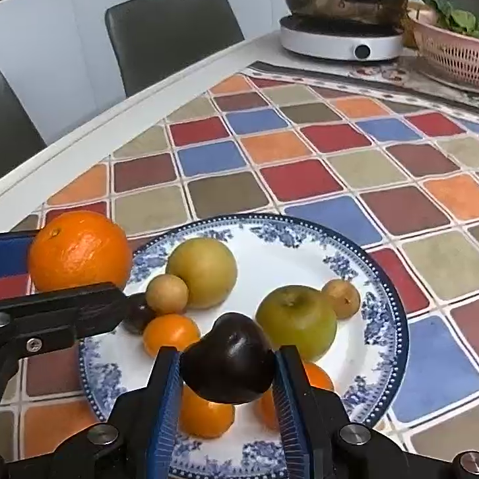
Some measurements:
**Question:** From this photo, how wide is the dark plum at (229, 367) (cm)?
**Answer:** 2.6 cm

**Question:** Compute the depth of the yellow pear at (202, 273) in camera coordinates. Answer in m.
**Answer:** 0.262 m

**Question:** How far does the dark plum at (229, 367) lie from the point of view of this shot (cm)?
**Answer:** 10.9 cm

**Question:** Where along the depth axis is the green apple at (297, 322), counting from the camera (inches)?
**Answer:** 8.7 in

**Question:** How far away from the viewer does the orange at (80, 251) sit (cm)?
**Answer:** 13.6 cm

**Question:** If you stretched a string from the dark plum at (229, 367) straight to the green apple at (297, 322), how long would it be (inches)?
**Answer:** 4.7 in

